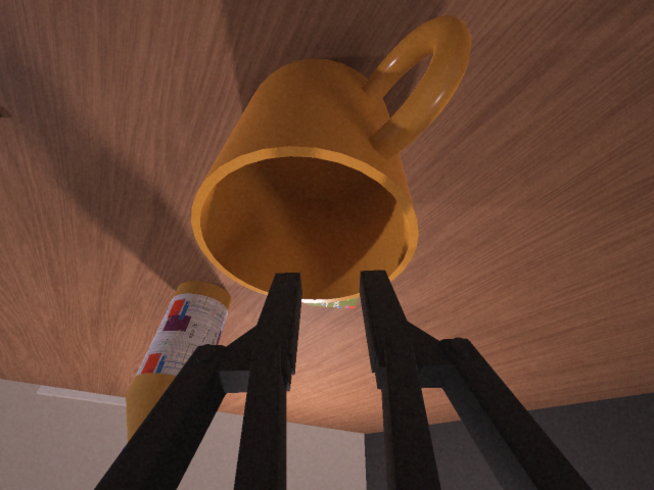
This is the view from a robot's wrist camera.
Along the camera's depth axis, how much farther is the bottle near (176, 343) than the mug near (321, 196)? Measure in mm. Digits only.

49

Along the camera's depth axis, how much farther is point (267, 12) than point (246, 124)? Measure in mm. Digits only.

22

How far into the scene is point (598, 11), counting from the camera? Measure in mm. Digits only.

111

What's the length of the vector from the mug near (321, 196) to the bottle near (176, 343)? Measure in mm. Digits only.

180

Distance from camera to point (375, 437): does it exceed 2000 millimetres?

no

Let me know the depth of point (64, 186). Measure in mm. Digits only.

190

